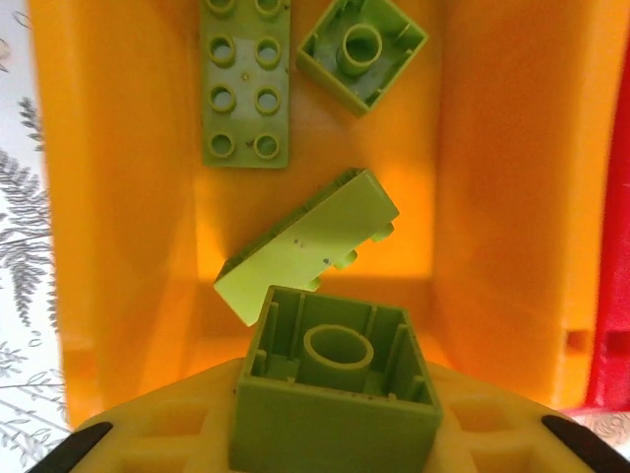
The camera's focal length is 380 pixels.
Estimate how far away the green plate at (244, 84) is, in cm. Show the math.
Actual size ≈ 3.1 cm
Edge pixels: (202, 84), (288, 84)
Apparent size = 288 - 202 = 86 px
Depth = focal length × actual size / apparent size = 380 × 3.1 / 86 = 13.7 cm
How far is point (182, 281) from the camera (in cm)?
13.6
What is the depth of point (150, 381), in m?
0.108
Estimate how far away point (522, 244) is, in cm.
10.1
